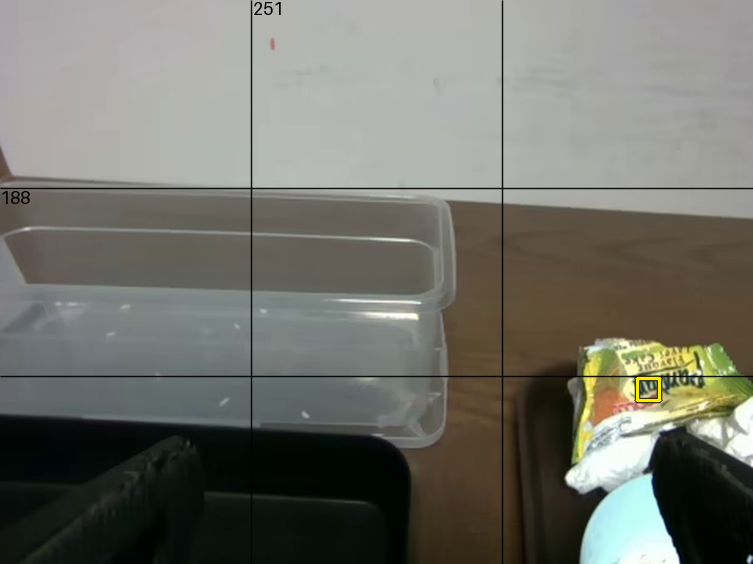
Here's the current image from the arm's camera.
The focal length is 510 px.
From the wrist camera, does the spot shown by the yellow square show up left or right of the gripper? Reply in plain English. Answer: Should be right.
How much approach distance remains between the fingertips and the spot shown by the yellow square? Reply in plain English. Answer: 15.8 centimetres along the approach axis.
